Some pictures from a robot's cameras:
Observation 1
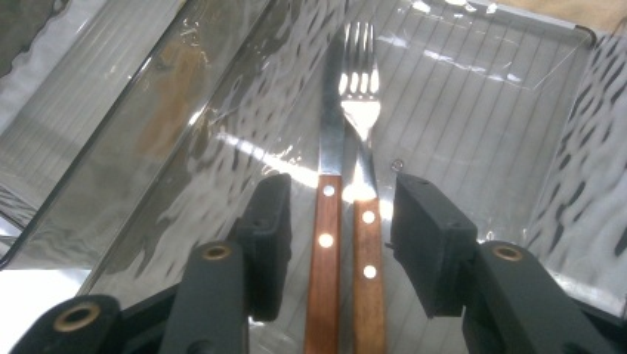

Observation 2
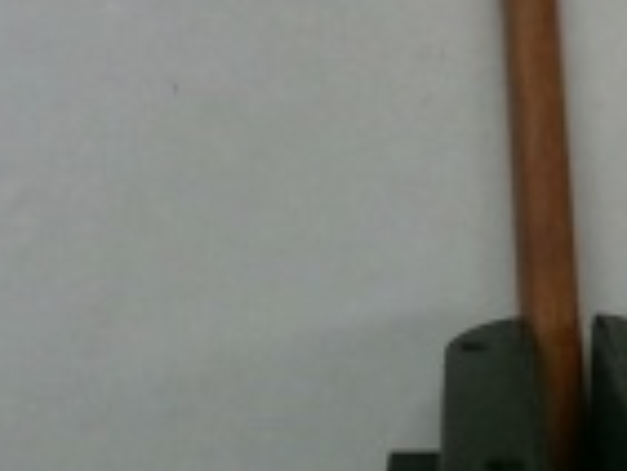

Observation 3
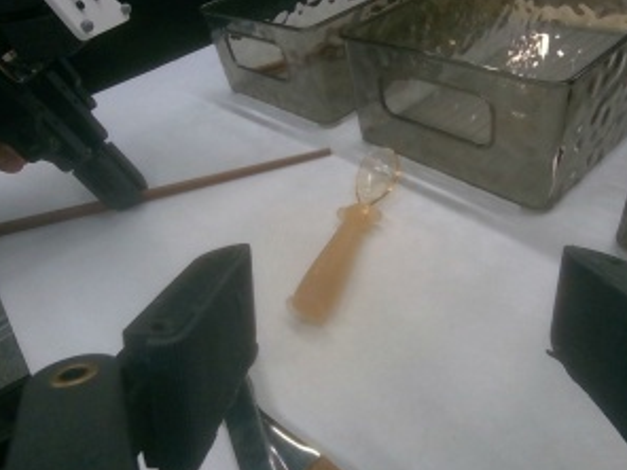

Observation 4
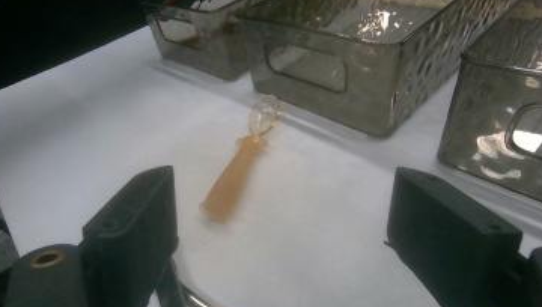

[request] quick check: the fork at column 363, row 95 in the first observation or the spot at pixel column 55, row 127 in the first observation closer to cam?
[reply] The fork at column 363, row 95 in the first observation.
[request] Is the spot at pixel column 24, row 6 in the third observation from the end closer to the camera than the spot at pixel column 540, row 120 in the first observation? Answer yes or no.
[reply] Yes.
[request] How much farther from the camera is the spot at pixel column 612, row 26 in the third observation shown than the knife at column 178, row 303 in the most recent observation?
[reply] 21.6 centimeters.
